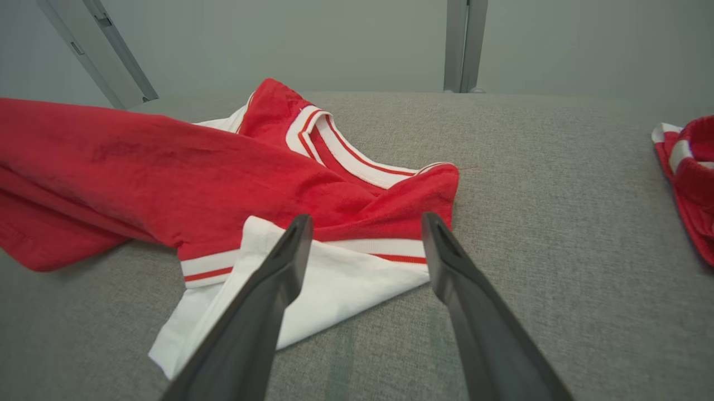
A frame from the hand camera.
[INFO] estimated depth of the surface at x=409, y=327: 13.8 cm.
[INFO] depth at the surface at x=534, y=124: 24.3 cm.
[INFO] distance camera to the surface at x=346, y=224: 17.1 cm.
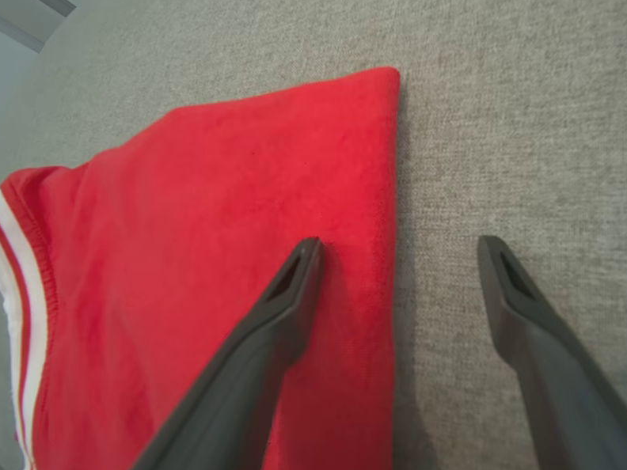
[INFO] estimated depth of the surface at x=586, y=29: 9.5 cm.
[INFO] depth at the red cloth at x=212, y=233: 15.5 cm.
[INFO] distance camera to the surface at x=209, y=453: 6.2 cm.
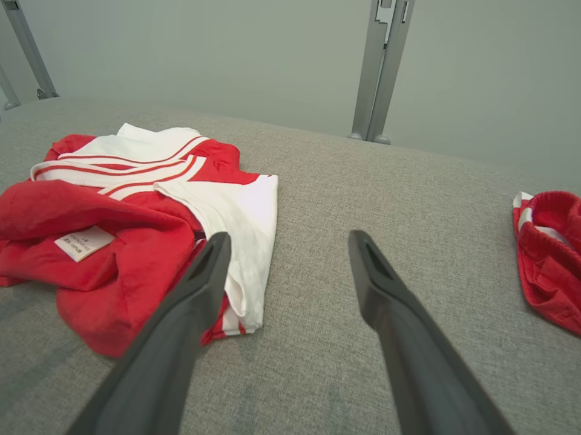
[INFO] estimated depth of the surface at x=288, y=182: 29.4 cm.
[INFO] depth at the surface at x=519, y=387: 16.5 cm.
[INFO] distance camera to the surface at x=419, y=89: 56.2 cm.
